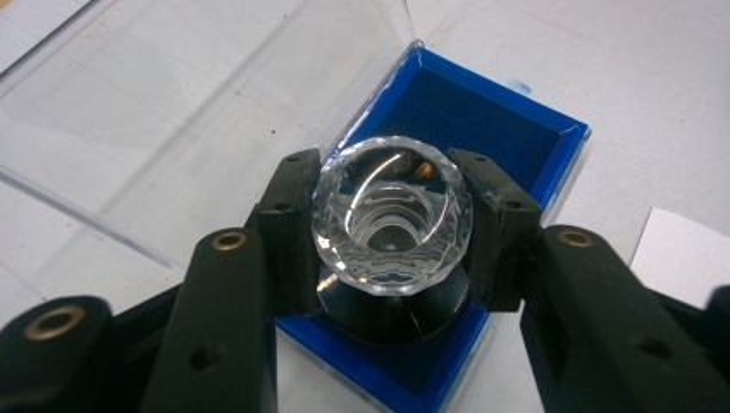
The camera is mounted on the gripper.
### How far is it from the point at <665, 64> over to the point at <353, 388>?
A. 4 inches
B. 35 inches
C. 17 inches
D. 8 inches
D. 8 inches

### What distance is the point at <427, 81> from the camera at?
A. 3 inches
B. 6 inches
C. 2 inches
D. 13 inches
B. 6 inches

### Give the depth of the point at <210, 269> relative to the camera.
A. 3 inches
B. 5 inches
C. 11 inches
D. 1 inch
A. 3 inches

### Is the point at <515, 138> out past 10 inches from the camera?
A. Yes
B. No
B. No

